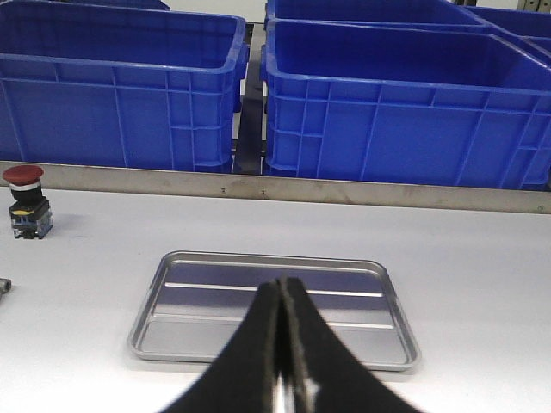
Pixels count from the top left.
How much lateral travel brings the tool tip in line with the silver tray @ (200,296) (centimetres)?
7 cm to the left

how far do I still have to push forward to be even with the silver tray
[centimetres]
about 25 cm

